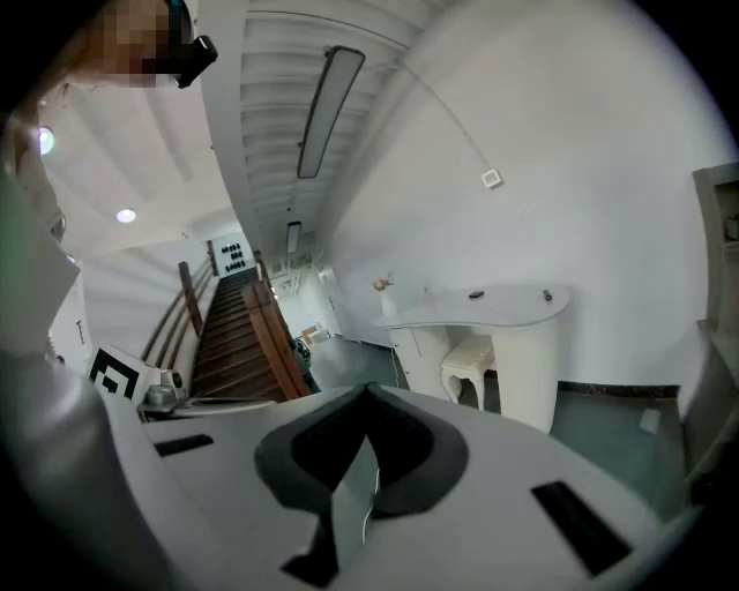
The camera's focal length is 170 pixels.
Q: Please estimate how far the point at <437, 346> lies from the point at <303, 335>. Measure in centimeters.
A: They're about 454.8 cm apart.
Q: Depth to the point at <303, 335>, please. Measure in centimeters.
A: 482.8 cm or so.
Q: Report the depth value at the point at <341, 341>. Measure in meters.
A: Around 4.169 m.
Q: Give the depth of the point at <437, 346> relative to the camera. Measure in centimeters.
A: 102.5 cm, roughly.
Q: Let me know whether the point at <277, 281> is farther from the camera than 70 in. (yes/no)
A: Yes.
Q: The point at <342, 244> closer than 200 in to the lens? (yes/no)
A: Yes.
